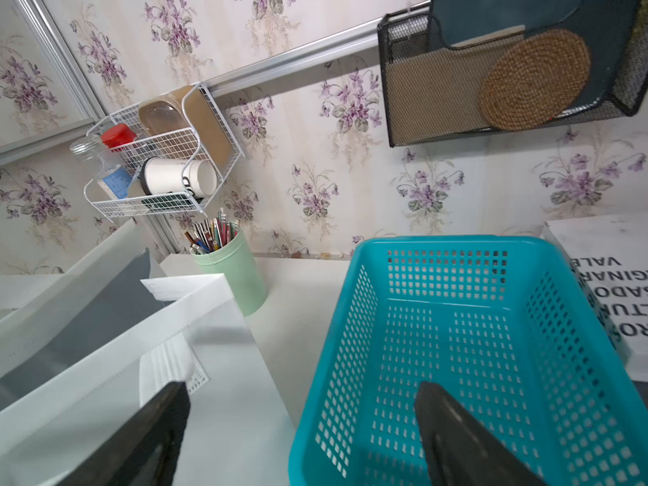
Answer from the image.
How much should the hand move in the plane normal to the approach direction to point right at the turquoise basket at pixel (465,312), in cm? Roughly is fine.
The sideways and vertical offset from the gripper's axis to the turquoise basket at pixel (465,312) is 26 centimetres right and 20 centimetres down.
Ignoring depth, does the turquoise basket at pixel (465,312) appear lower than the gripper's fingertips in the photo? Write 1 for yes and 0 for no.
0.
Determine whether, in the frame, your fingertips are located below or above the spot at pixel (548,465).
In the frame, the fingertips are above the spot at pixel (548,465).
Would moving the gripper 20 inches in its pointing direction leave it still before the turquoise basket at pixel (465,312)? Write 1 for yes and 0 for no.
0
